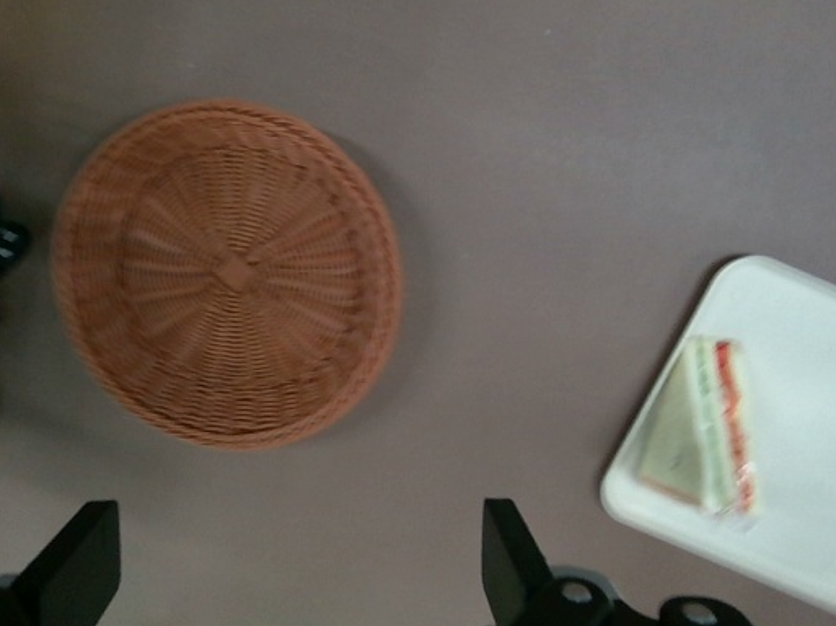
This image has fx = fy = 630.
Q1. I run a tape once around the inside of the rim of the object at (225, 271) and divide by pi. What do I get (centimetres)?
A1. 27.4

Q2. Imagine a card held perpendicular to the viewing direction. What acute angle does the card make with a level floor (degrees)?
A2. 15

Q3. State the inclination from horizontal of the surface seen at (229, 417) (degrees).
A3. 33

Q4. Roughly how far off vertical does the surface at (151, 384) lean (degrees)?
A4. 48

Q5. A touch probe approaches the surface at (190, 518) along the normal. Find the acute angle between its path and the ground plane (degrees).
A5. 90

